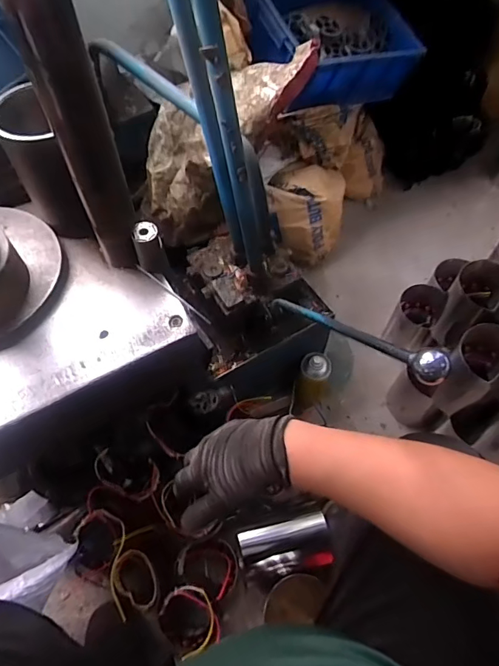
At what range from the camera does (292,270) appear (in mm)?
820

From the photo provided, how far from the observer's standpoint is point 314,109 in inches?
43.49

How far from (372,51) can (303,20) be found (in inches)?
7.32

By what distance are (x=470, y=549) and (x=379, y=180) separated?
1.215 meters

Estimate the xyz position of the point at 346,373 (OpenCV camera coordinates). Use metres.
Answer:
(0.232, 0.096, 1.066)

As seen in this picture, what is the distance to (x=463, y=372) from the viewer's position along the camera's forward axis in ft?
2.535

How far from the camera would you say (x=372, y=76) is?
113.5 cm

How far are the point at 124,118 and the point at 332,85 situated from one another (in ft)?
1.694

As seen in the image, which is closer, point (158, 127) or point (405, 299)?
point (158, 127)

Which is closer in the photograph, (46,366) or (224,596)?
(46,366)

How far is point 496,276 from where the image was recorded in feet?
2.848

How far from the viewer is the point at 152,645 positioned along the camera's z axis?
83.3cm

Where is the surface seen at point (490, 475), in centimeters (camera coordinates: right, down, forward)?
(21.5, 12.7, 40.0)

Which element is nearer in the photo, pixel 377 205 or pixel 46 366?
pixel 46 366

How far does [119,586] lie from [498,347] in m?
0.810

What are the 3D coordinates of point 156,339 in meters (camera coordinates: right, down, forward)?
(-0.133, 0.009, 0.639)

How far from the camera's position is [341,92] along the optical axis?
1124mm

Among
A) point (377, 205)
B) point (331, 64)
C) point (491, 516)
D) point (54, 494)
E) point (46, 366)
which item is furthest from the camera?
point (377, 205)

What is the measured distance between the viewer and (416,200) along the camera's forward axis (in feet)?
5.063

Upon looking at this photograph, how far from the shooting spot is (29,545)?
0.649 metres

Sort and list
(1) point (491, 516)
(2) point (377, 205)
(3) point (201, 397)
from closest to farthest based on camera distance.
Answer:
(1) point (491, 516) → (3) point (201, 397) → (2) point (377, 205)

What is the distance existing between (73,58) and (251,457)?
44.2 cm

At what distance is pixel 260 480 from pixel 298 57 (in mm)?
697
